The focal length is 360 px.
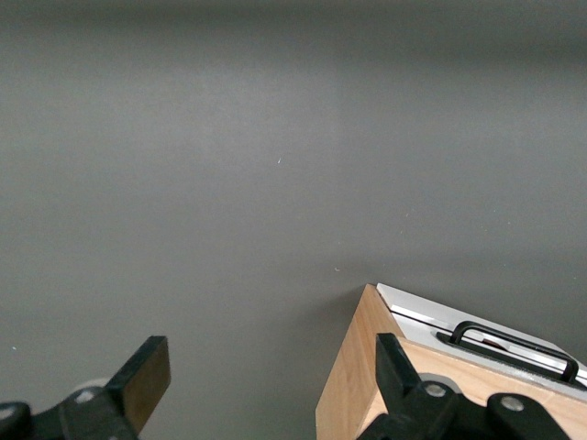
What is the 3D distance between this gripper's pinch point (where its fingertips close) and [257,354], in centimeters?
50.0

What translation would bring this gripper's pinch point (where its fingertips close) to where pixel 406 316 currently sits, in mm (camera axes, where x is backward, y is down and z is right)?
(-329, 67, 164)

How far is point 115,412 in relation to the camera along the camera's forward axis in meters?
0.09

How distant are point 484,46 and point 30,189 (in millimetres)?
779

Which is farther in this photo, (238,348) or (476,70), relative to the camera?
(238,348)

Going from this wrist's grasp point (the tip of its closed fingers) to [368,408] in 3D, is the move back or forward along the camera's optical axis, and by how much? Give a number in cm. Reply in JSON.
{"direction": "forward", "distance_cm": 25.2}

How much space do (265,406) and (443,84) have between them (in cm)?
63.2

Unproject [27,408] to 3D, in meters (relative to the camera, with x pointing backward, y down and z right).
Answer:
(-0.101, 0.053, -0.077)

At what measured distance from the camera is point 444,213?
0.59 meters

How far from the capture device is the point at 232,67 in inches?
22.21

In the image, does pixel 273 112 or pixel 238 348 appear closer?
pixel 273 112

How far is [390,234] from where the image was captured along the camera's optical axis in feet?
1.96

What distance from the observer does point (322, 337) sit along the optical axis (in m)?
0.62

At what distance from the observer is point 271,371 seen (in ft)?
2.08

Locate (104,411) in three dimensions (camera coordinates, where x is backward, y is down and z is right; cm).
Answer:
(-9.8, 5.2, -5.3)

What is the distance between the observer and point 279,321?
24.46 inches

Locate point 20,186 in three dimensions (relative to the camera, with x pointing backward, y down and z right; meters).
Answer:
(-0.597, -0.063, -0.467)

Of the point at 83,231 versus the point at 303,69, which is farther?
the point at 83,231

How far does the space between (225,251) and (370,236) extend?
24.6 cm

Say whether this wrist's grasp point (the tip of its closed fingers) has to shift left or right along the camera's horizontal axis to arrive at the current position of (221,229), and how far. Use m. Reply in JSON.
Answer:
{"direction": "left", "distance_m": 0.116}

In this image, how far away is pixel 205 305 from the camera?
62.0 cm

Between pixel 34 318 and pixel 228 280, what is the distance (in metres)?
0.36

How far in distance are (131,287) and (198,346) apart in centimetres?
15.6

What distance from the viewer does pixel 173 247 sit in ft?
1.99

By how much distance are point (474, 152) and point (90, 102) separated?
632mm
